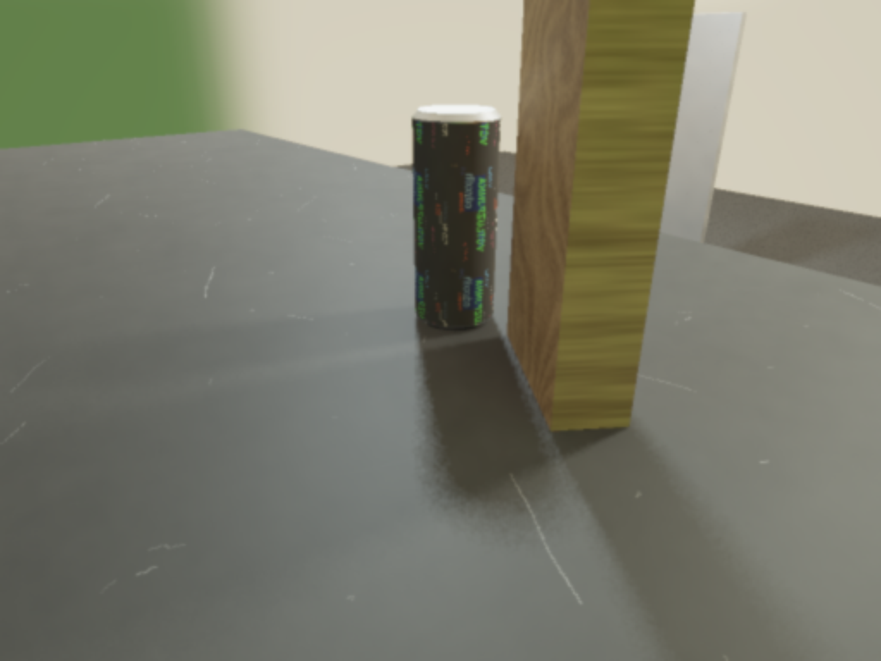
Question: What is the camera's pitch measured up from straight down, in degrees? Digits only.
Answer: 65

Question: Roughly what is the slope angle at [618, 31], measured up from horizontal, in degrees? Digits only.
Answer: 90

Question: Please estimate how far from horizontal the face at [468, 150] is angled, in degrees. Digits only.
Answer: 90

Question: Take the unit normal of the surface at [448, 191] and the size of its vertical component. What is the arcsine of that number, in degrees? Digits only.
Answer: 0

